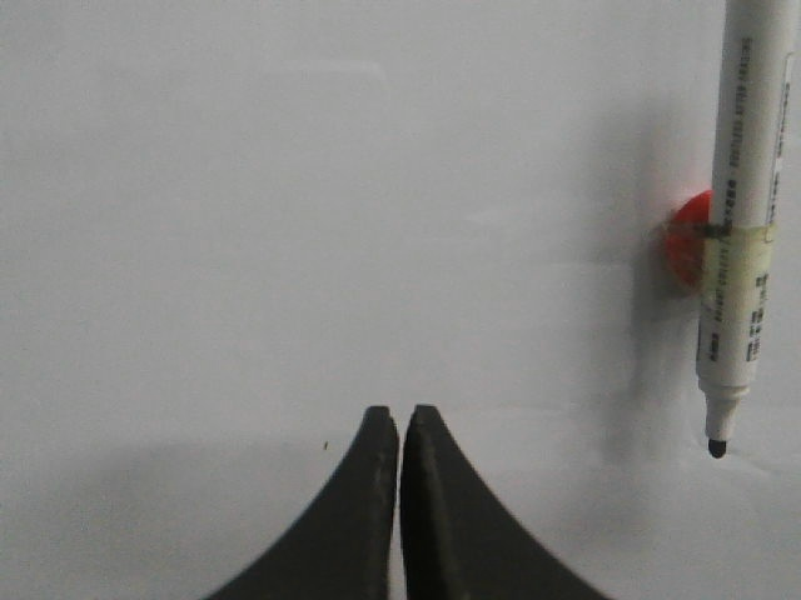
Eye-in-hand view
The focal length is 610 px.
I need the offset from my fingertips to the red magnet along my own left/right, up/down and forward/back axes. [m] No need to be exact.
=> right 0.08; up 0.02; forward 0.06
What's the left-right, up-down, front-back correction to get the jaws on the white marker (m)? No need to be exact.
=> right 0.08; up 0.03; forward 0.05
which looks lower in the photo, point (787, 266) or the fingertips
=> the fingertips
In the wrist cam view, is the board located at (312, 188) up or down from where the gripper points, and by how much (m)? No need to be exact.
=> up 0.03
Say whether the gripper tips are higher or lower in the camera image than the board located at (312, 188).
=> lower
